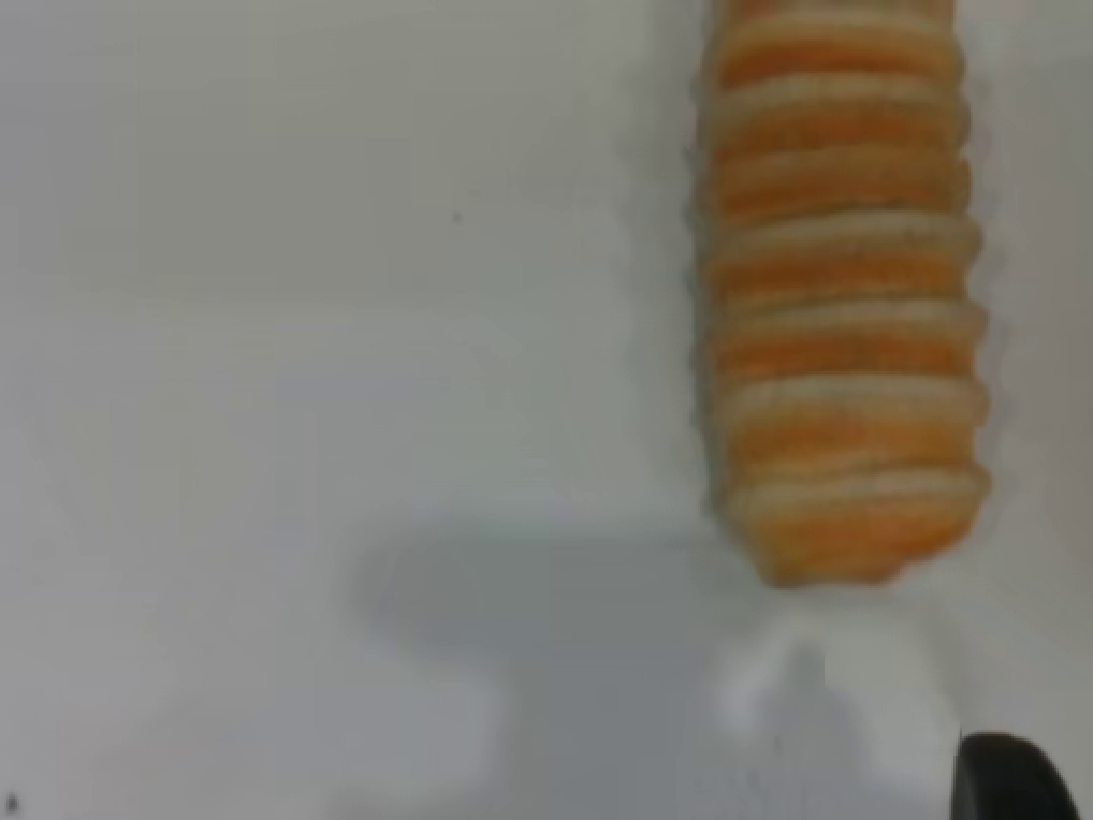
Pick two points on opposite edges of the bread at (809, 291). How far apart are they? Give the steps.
Actual size: about 5.8 cm
Edge pixels: (705, 294), (965, 287)
Size in pixels = sqrt((965 - 705)^2 + (294 - 287)^2) = 260 px
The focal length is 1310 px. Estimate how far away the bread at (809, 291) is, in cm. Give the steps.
Distance from the camera = focal length * actual size / size in pixels = 1310 * 5.8 / 260 = 29.2 cm
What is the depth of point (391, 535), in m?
0.309
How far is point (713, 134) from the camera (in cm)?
30.5
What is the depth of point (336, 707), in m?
0.304
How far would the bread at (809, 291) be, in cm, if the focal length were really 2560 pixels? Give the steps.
Distance from the camera = focal length * actual size / size in pixels = 2560 * 5.8 / 260 = 57.1 cm
